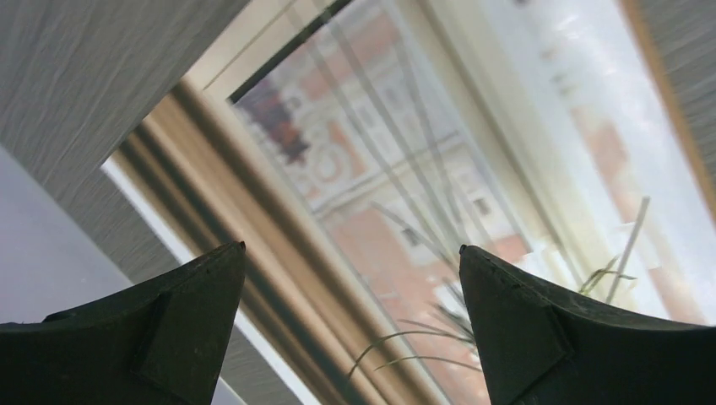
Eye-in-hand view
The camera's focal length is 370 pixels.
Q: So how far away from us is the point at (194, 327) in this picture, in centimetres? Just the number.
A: 10.2
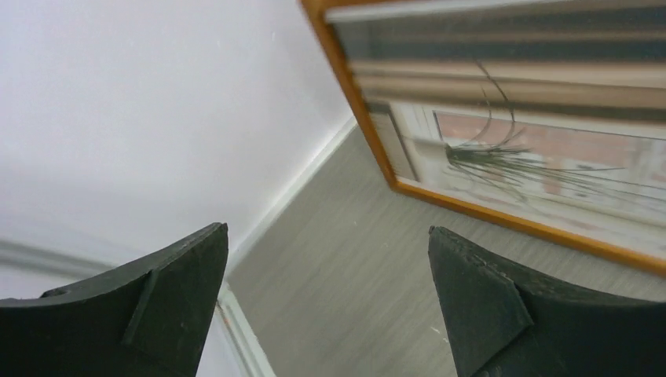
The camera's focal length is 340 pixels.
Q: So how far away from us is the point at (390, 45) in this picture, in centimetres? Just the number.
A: 28.4
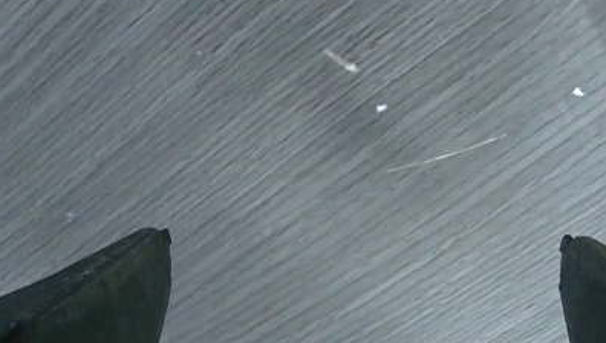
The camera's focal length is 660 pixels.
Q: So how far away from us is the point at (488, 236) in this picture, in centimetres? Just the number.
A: 19.9
